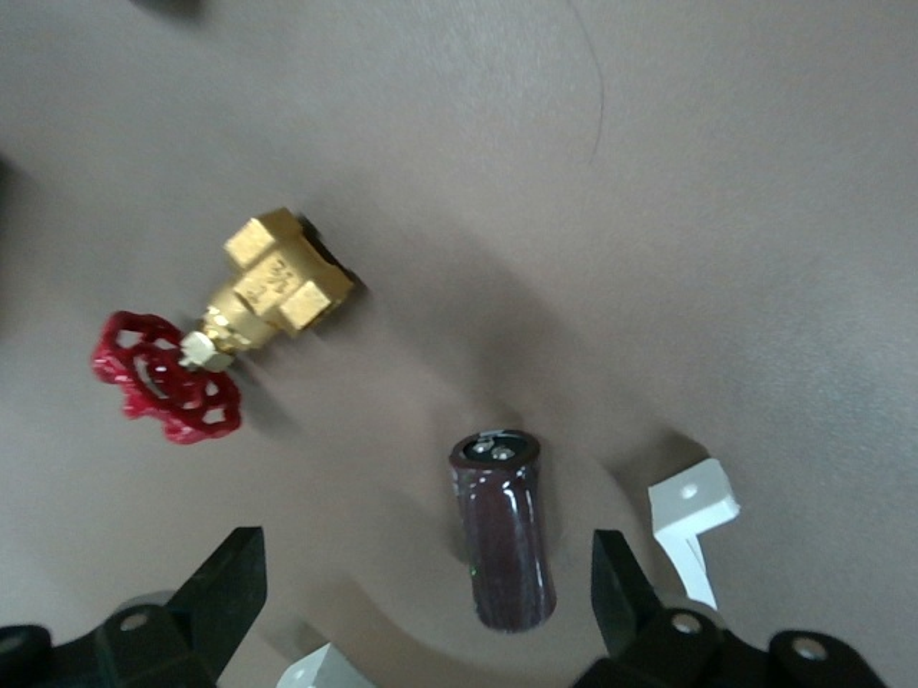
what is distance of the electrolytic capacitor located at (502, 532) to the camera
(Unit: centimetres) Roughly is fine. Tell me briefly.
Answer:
The electrolytic capacitor located at (502, 532) sits about 18 centimeters away.
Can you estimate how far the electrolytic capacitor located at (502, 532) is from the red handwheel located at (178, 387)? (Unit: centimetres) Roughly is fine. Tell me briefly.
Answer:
That's roughly 11 centimeters.
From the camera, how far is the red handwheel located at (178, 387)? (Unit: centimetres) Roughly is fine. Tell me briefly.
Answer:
That's 17 centimeters.
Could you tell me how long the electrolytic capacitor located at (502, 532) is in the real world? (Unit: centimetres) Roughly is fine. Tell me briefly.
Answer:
Probably 7 centimeters.
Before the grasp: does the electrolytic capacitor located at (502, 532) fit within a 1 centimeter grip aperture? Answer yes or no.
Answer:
no
